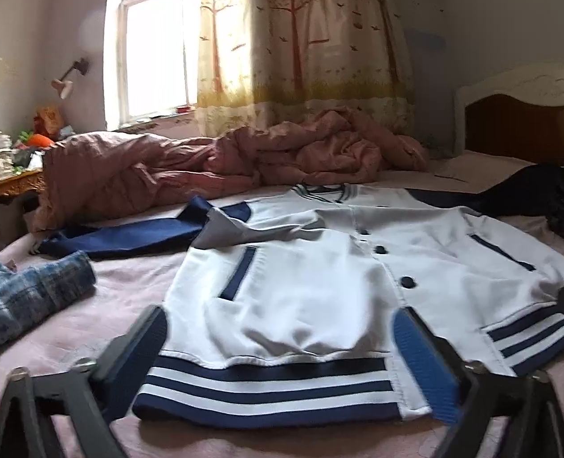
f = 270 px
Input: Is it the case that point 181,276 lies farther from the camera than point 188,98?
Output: No
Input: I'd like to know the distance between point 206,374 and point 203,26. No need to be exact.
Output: Approximately 1.58 metres
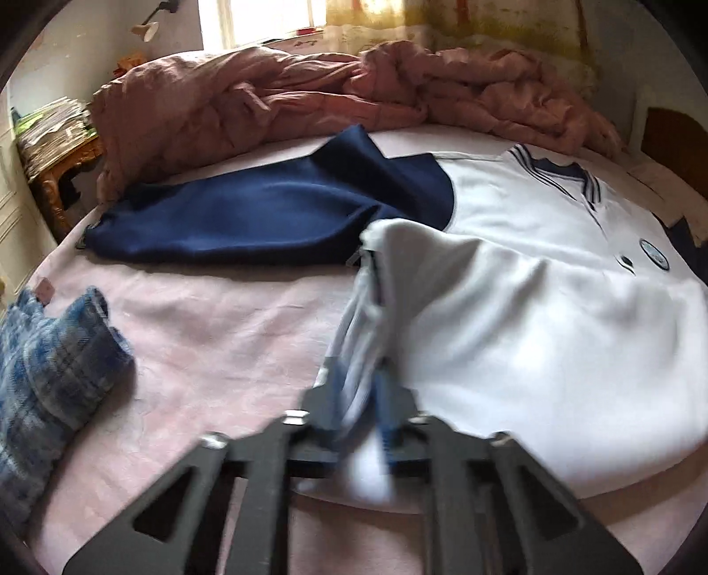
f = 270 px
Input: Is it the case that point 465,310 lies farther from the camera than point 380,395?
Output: Yes
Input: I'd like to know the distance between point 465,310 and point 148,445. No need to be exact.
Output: Approximately 0.19 metres
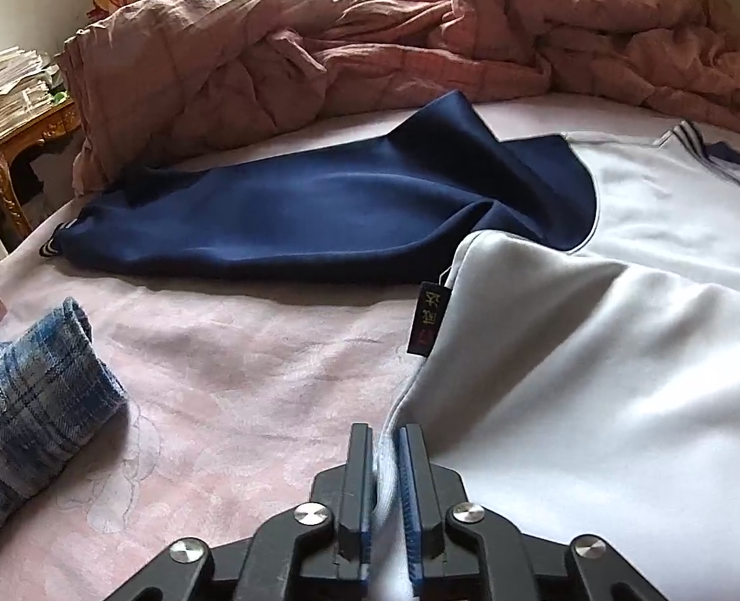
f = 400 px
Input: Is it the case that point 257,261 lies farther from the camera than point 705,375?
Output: Yes
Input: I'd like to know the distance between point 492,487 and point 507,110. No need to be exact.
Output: Approximately 0.48 metres
